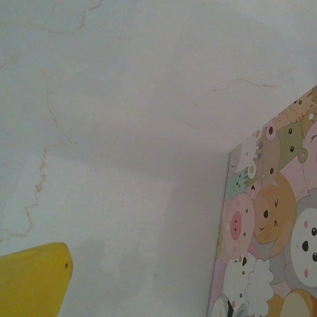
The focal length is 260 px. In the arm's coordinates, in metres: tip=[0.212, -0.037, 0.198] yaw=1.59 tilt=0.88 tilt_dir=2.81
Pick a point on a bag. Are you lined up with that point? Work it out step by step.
Bag: at (301, 198)
Spot straight below the gripper: (127, 255)
Offset right in the image ≈ 0.093 m
Offset up in the image ≈ 0.035 m
Image right, in the arm's axes = (cos(yaw), sin(yaw)) = (cos(1.59), sin(1.59)) = (-0.019, 1.000)
Image up, in the arm's axes = (-sin(yaw), cos(yaw)) = (-1.000, -0.019)
Move = offset right · image right + offset up · image up = 0.093 · (-0.019, 1.000) + 0.035 · (-1.000, -0.019) = (-0.037, 0.092) m
New position = tip + move = (0.212, -0.037) + (-0.037, 0.092) = (0.175, 0.055) m
Distance to move = √((-0.037)² + 0.092²) = 0.099 m
Lined up (within 0.02 m)? 0.099 ≥ 0.02, so no
